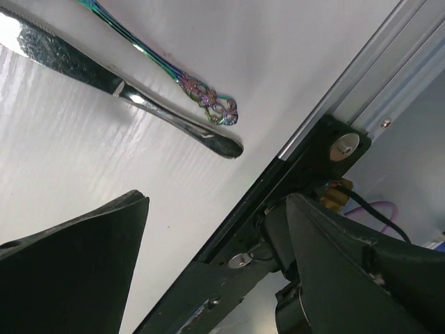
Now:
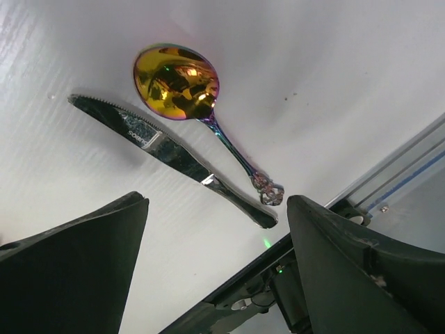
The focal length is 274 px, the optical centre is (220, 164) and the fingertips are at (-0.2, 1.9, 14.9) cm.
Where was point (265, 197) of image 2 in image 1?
[213, 115]
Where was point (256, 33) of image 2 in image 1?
out of view
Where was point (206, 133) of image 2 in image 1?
[87, 16]
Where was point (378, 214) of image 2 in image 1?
[380, 132]
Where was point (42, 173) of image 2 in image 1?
out of view
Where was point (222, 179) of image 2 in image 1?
[140, 89]
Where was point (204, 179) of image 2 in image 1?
[113, 88]
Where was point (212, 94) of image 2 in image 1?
out of view
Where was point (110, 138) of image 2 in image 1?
out of view
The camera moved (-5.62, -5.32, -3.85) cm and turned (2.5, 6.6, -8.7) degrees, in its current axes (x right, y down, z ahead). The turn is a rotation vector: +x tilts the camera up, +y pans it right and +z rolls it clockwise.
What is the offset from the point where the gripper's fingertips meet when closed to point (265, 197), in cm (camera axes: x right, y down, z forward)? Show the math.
Same point in image 1: (213, 115)
Lens distortion: small
Without the rotation = (213, 115) rotated by (-2.5, -6.6, 8.7) degrees = (188, 124)
Disparity in x = 188 - 265 = -77 px
Pixels from centre = 188 - 220 = -32 px
Depth = (focal length · move right - pixels from centre · move ahead) / disparity = (274 · (-5.62) - (-32) · (-3.85)) / (-77) = (-1539.88 - 123.2) / (-77) = -1663.08 / (-77) = 21.6 cm
Right of the camera = (x - centre x) · depth / focal length = (265 - 220) · 21.6 / 274 = 3.5 cm
Down from the camera = (y - centre y) · depth / focal length = (197 - 164) · 21.6 / 274 = 2.6 cm
From the fingertips = (right, down, depth) - fingertips = (3.5, 2.6, 21.6) - (-0.2, 1.9, 14.9) = (3.7, 0.7, 6.7) cm
Would closing now pinch that exact spot? no
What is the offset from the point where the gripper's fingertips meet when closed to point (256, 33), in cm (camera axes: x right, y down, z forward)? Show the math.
Same point in image 1: out of view, so can't triangulate
Estimated depth ≈ 13.0 cm
Right of the camera = (x - centre x) · depth / focal length = (256 - 220) · 13.0 / 274 = 1.7 cm
Down from the camera = (y - centre y) · depth / focal length = (33 - 164) · 13.0 / 274 = -6.2 cm
From the fingertips = (right, down, depth) - fingertips = (1.7, -6.2, 13.0) - (-0.2, 1.9, 14.9) = (1.9, -8.1, -1.9) cm
Would closing now pinch that exact spot? no
